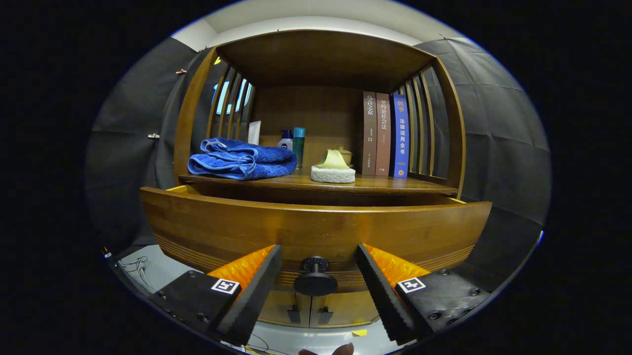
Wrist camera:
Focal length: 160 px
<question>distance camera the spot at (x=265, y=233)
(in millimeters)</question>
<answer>140 mm</answer>
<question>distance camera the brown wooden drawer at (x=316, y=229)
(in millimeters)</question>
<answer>141 mm</answer>
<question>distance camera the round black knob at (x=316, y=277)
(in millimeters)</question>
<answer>108 mm</answer>
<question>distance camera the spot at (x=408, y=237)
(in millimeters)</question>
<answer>146 mm</answer>
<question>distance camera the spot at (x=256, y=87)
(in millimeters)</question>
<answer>482 mm</answer>
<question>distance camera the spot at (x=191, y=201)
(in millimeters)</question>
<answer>135 mm</answer>
